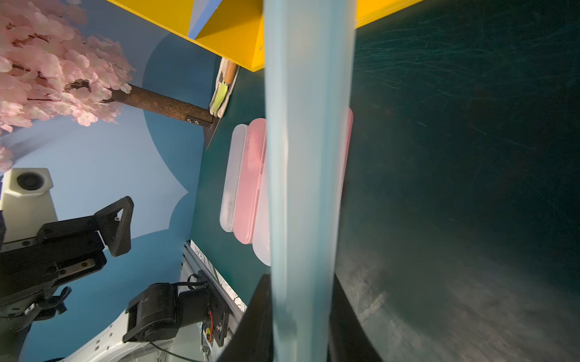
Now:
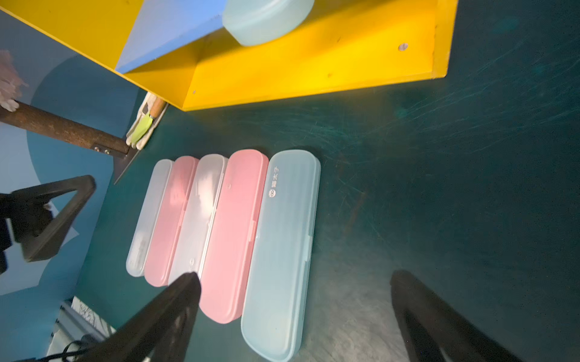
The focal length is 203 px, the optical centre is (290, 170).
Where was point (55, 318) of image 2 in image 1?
[182, 252]
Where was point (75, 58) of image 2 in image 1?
[167, 37]
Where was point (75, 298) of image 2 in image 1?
[191, 241]
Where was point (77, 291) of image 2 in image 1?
[191, 236]
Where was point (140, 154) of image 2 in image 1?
[221, 121]
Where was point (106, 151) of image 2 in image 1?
[196, 122]
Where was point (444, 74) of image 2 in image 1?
out of view
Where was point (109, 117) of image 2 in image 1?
[195, 91]
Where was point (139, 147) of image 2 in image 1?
[219, 116]
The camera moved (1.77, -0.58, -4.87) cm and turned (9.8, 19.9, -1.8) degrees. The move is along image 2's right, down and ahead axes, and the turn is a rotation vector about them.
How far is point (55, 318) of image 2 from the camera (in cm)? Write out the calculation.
Match in image 1: (182, 252)
Lens distortion: small, but non-square pixels can throw off triangulation
Depth ~ 54.1 cm
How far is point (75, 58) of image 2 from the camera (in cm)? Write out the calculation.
Match in image 1: (167, 37)
Lens distortion: small, but non-square pixels can throw off triangulation
Depth ~ 60.1 cm
